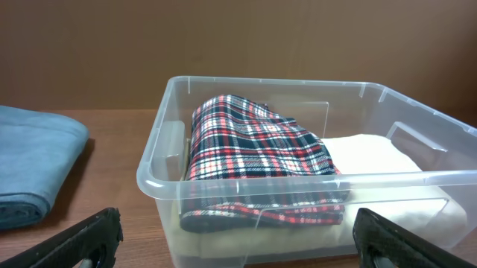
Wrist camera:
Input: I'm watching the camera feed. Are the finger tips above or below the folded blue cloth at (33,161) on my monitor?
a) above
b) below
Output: b
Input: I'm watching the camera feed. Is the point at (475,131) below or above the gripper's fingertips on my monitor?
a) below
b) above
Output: b
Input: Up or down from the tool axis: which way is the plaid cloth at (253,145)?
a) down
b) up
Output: a
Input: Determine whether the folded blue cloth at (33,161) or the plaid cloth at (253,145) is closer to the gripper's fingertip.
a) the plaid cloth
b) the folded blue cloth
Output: a
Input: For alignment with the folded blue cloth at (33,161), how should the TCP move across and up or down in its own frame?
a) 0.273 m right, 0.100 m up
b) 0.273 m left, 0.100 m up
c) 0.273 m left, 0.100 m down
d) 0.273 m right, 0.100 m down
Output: c
